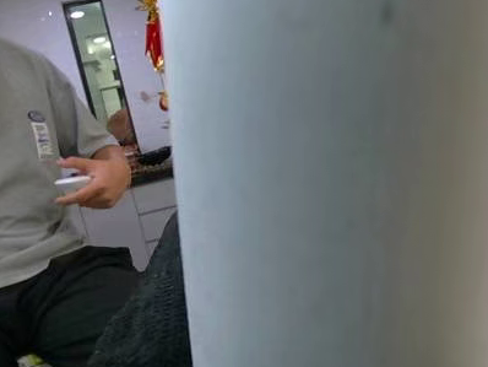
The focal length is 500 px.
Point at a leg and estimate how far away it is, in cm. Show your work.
Pixel: (86, 285)
Opposite edges: (40, 355), (106, 248)
Size in the image = √((106 - 40)² + (355 - 248)²) = 126 px
Real size ≈ 23.6 cm
Depth = focal length × real size / size in the image = 500 × 23.6 / 126 = 93.7 cm
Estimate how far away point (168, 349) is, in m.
0.063
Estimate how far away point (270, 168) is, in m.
0.055
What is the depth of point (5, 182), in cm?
96.0
